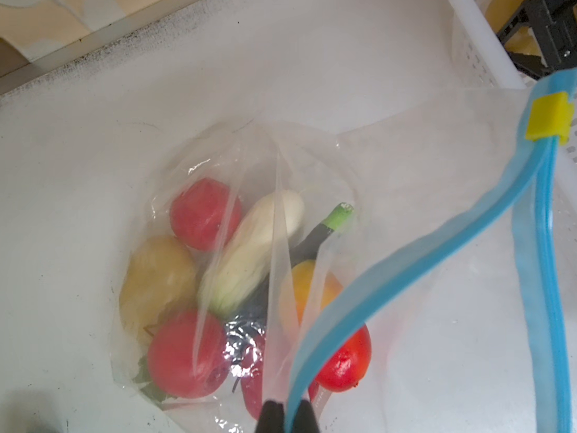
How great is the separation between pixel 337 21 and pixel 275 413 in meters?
0.364

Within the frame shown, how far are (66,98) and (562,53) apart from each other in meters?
0.451

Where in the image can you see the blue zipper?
[412, 257]

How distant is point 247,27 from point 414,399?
0.376m

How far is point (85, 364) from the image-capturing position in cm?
34.0

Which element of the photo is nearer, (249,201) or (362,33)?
(249,201)

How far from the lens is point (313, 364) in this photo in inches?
3.30

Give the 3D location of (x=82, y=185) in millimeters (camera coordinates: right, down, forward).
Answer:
(-217, -30, 368)

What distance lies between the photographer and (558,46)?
0.727 ft

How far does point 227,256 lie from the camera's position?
283mm

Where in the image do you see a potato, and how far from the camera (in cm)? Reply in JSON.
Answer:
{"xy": [156, 283], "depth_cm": 28.8}

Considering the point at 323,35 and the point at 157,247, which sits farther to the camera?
the point at 323,35

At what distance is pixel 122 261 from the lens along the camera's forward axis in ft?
1.150

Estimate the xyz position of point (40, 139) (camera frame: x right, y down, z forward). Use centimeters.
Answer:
(-27.1, -7.8, 38.2)

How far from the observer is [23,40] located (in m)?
0.391

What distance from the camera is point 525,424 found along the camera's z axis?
289 mm

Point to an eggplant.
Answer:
(316, 237)

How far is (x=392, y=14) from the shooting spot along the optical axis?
355 millimetres

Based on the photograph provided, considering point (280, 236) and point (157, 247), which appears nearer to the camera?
point (280, 236)

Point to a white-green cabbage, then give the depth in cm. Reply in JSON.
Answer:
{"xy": [248, 252], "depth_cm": 27.8}

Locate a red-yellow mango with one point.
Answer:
(304, 288)

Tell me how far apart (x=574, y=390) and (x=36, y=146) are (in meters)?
0.560
